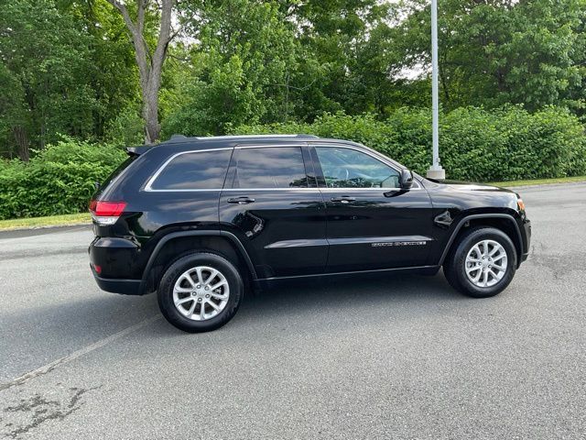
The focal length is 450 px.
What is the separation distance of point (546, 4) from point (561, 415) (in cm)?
2650

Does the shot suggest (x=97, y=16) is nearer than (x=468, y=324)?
No

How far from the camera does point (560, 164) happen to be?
766 inches

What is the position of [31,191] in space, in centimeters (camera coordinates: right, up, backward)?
(-825, 91, -1409)

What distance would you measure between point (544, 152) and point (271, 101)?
1281 cm

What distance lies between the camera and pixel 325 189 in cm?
449

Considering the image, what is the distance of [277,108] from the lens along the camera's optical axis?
2380 centimetres

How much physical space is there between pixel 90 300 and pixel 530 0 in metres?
27.6

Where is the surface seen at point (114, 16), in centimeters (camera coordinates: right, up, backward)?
(-1194, 1359, -2992)

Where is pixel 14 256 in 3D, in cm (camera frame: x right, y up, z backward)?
(-516, -67, -826)

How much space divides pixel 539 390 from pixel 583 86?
28.9 meters

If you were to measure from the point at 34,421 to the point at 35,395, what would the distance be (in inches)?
14.5

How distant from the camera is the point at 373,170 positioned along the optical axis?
4703mm

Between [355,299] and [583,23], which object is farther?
[583,23]

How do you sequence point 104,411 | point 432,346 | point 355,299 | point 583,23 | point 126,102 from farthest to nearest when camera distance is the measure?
point 126,102 > point 583,23 > point 355,299 > point 432,346 > point 104,411

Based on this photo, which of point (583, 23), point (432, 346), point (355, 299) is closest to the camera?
point (432, 346)

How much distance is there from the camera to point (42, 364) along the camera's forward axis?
3672 mm

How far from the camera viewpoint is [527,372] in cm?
323

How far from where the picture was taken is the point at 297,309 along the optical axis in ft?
15.5

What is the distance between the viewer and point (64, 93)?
28.1 metres

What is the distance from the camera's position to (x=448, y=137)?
1792cm

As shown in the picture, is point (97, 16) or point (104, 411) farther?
point (97, 16)

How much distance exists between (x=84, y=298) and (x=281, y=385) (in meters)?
3.30
